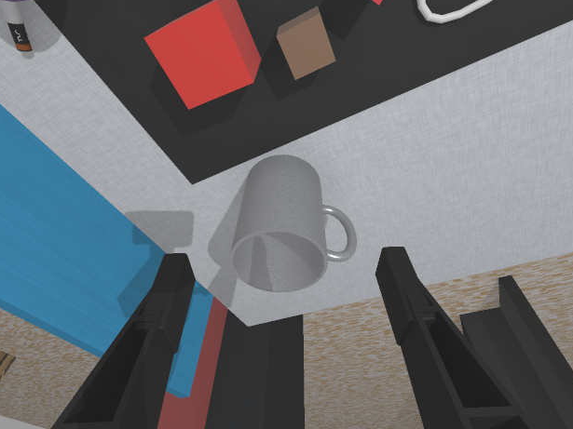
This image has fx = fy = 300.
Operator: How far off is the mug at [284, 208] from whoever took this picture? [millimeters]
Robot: 259 mm.
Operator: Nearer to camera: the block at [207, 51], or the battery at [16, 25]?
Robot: The block.
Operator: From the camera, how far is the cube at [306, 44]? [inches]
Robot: 8.8 in.
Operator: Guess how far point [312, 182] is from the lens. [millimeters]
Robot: 310 mm.
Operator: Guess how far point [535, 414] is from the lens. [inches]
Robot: 50.5 in.
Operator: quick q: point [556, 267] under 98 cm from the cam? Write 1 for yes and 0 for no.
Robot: 0
